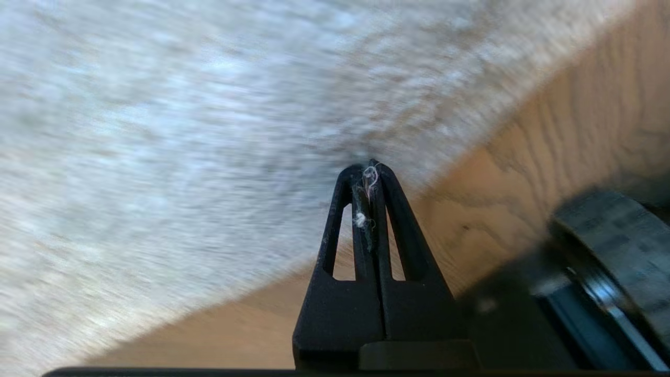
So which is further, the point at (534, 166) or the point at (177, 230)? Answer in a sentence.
In terms of distance to the camera, between the point at (534, 166) and the point at (177, 230) the larger belongs to the point at (534, 166).
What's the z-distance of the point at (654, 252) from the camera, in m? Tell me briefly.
The camera is separated from the point at (654, 252) by 0.241m.
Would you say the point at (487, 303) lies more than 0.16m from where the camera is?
Yes.
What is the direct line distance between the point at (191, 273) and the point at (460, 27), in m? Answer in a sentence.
The 3D distance between the point at (191, 273) and the point at (460, 27) comes to 0.219m.
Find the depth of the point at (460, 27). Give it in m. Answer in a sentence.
Along the camera's viewing axis, the point at (460, 27) is 0.151m out.
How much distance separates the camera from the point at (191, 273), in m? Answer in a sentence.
The photo places the point at (191, 273) at a depth of 0.235m.
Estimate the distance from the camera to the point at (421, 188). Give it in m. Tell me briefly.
The point at (421, 188) is at a depth of 0.236m.
